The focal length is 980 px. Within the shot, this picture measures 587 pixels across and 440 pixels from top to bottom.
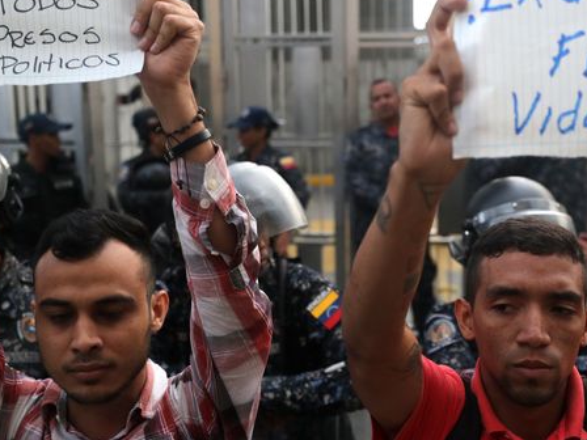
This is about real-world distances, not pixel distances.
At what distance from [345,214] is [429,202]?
4.74 metres

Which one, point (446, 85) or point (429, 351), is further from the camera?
point (429, 351)

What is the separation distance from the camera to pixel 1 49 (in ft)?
6.09

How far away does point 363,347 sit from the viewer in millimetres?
1856

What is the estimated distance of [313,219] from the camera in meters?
8.23

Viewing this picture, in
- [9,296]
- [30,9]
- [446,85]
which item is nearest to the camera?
[446,85]

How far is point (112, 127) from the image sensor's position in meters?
7.83

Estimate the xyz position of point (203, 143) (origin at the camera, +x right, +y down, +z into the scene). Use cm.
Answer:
(-17, -15, 187)

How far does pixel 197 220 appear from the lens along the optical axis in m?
1.85

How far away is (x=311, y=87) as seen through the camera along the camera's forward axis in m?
6.71

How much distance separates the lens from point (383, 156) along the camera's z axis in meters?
6.18

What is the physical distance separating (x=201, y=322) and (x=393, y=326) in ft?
1.23

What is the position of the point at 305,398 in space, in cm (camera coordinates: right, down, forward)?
(4, 55, 301)

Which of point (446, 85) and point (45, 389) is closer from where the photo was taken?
point (446, 85)

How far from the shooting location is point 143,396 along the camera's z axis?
201cm

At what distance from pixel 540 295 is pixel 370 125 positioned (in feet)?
14.7

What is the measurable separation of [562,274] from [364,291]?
47 centimetres

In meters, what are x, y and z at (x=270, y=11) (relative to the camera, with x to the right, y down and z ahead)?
(-0.15, -1.39, 6.55)

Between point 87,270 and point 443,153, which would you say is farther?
point 87,270

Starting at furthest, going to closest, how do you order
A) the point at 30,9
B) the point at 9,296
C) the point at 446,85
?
the point at 9,296
the point at 30,9
the point at 446,85

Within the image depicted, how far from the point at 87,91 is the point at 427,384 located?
530 cm

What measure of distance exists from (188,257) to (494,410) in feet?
2.32

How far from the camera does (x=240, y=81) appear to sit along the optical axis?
260 inches
